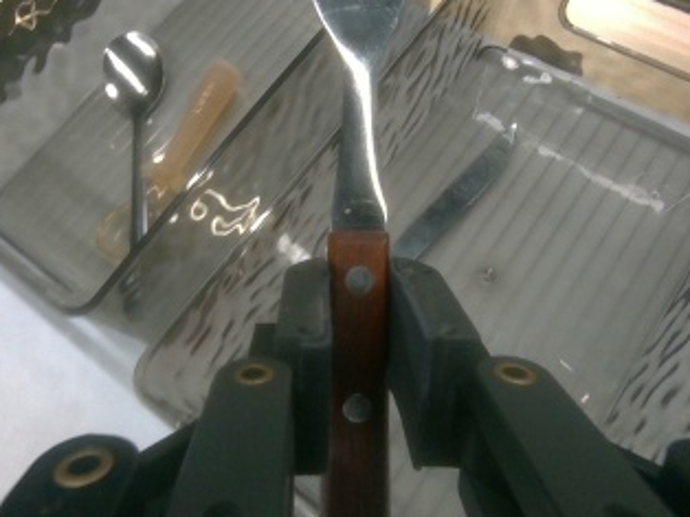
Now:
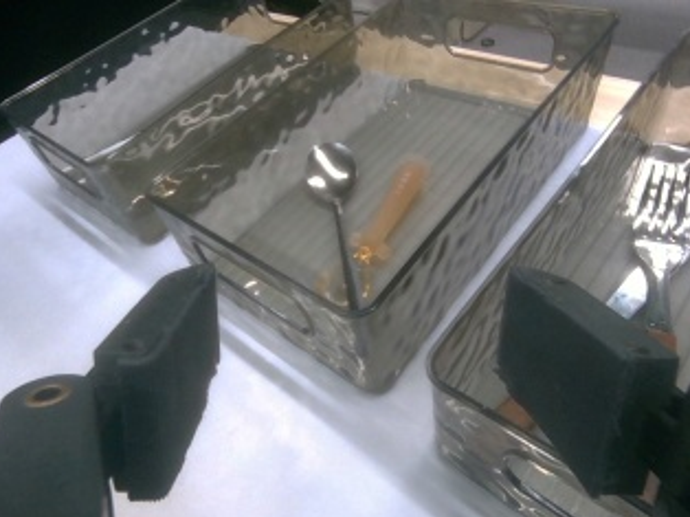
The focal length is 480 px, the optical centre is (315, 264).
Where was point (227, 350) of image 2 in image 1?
[16, 298]
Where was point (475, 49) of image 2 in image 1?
out of view
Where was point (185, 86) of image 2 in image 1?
out of view
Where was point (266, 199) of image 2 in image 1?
[59, 109]
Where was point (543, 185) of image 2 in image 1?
hidden
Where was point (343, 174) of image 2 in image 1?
[140, 84]
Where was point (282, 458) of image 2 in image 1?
[67, 413]
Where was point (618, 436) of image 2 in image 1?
on the gripper
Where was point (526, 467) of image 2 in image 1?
hidden
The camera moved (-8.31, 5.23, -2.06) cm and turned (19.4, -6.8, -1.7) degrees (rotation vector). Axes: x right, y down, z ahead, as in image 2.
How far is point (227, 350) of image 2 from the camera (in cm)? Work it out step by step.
In image 1: (16, 298)
Lens distortion: small
Without the rotation = (16, 298) rotated by (-19.4, 6.8, 1.7) degrees = (67, 455)
Parallax in x = 67 - 227 = -160 px
Pixels from centre = 67 - 315 = -248 px
Depth = (focal length × move right - pixels from centre × move ahead) / parallax = (480 × (-8.31) - (-248) × (-2.06)) / (-160) = (-3988.8 - 510.88) / (-160) = -4499.68 / (-160) = 28.1 cm
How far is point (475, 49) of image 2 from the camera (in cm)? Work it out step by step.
In image 1: out of view, so can't triangulate
Depth ≈ 36.1 cm
